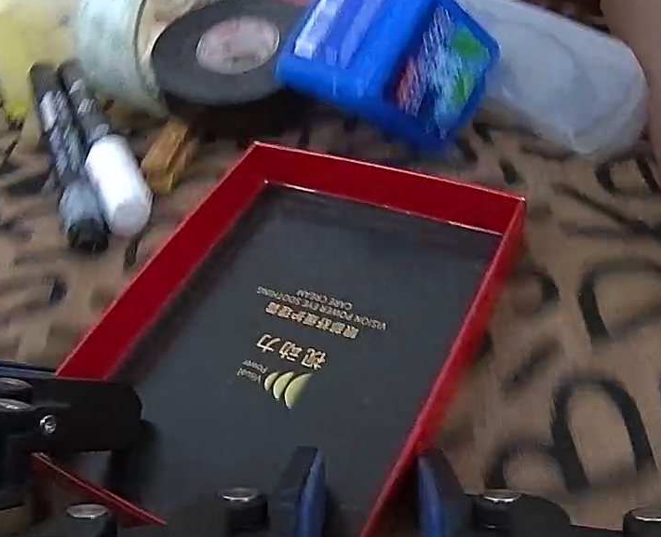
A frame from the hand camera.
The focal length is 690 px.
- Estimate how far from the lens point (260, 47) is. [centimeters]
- 29.6 cm.
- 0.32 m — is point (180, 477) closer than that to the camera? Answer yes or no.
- Yes.
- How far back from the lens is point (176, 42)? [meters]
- 0.299 m.
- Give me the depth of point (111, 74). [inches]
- 11.8 in.
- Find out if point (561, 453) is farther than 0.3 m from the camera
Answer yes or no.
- No.
